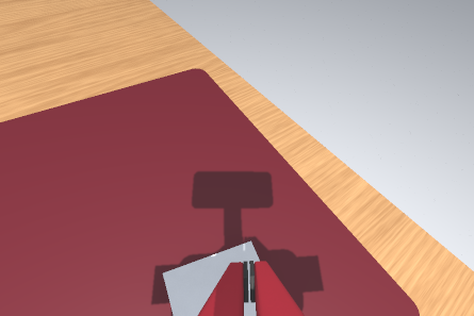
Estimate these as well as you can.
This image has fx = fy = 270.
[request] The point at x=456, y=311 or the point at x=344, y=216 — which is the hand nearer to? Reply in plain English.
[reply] The closer one is the point at x=344, y=216.
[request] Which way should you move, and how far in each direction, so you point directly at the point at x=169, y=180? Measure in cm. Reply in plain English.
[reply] Move 7.7 centimetres to the left and 3.4 centimetres up to align with the point at x=169, y=180.
